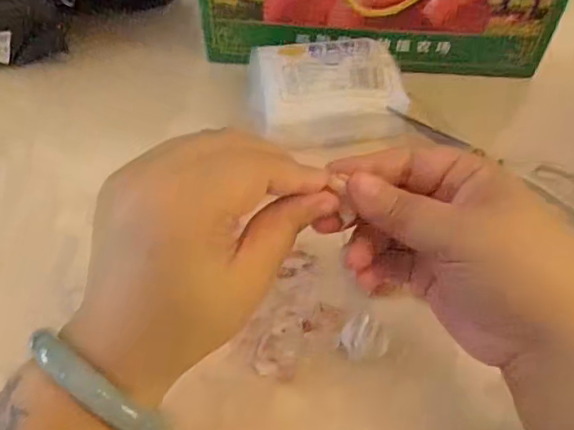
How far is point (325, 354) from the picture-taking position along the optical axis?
0.31 meters

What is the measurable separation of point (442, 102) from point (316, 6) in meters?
0.22

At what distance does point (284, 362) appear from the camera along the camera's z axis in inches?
12.06

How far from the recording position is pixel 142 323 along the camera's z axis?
20.5cm

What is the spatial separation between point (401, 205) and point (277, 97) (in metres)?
0.21

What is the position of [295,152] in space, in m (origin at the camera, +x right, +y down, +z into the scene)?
(0.007, -0.051, 0.418)

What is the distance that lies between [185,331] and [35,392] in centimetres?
6.3

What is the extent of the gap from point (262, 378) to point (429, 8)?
1.115 ft

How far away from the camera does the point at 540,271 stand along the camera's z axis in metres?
0.21

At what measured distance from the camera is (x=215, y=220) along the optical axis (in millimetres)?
205

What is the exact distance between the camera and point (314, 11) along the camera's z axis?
1.506 feet

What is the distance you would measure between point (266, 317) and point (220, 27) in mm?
283

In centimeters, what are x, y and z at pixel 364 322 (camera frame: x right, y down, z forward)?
(4.6, 6.4, 30.6)

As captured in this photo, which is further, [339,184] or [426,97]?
[426,97]

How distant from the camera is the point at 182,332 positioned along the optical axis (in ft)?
0.69

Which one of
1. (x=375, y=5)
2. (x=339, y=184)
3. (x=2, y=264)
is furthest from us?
(x=375, y=5)

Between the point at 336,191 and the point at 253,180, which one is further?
the point at 336,191

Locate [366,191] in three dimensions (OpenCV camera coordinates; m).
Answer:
(0.036, -0.011, 0.233)

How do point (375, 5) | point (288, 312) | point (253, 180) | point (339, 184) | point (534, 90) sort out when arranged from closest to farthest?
point (253, 180) < point (339, 184) < point (288, 312) < point (375, 5) < point (534, 90)

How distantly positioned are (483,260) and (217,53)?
1.203 feet

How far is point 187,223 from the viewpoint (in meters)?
0.20

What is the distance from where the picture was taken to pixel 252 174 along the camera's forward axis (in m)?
0.21

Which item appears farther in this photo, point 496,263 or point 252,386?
point 252,386
